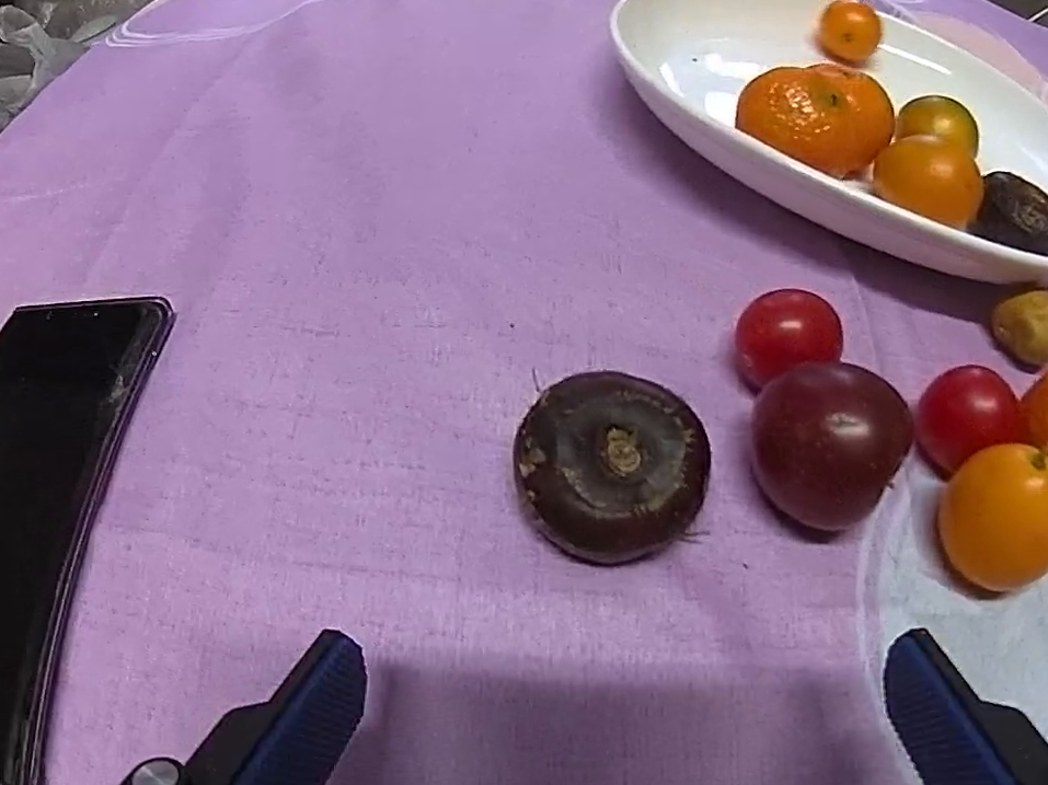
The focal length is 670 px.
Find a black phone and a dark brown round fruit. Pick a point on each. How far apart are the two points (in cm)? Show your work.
Black phone: pixel (52, 400), depth ≈ 13.9 cm
Dark brown round fruit: pixel (611, 459), depth ≈ 14.2 cm
Offset across the image ≈ 16.0 cm
Depth offset = 14.2 - 13.9 = 0.3 cm
Straight-line distance = √(offset across the image² + depth offset²) = √(16.0² + 0.3²) = 16.0 cm
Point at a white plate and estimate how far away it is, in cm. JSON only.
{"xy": [690, 38], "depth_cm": 28.9}
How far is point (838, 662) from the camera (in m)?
0.143
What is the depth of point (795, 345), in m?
0.166
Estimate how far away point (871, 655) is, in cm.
14.4
